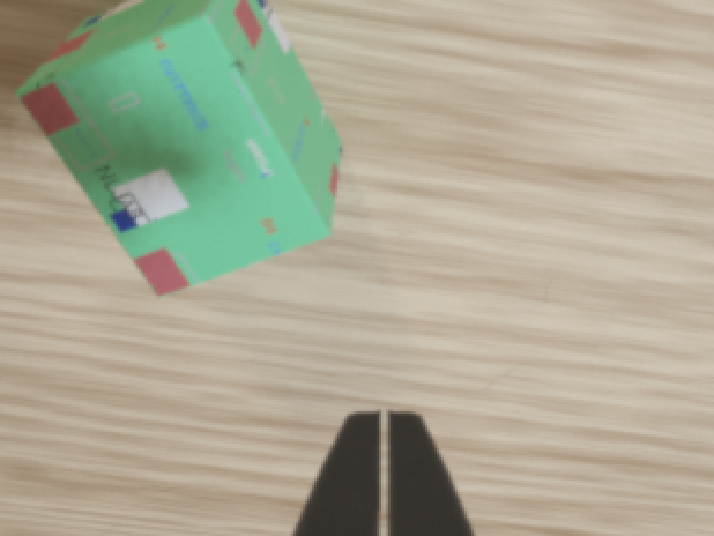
Q1. What's the camera depth reading for the box at (x=192, y=128)? Measure in metres.
A1. 0.194 metres

Q2. Could you estimate how far pixel (x=202, y=118) is from the camera? Measure in metres.
A2. 0.193 metres

Q3. what depth is pixel (x=331, y=433) at
Measure in metres.
A3. 0.321 metres

Q4. Find the distance between pixel (x=165, y=209) and the camera. Measure in metres.
A4. 0.207 metres

Q5. Camera-to-pixel (x=137, y=502) range? Measure in metres.
A5. 0.346 metres

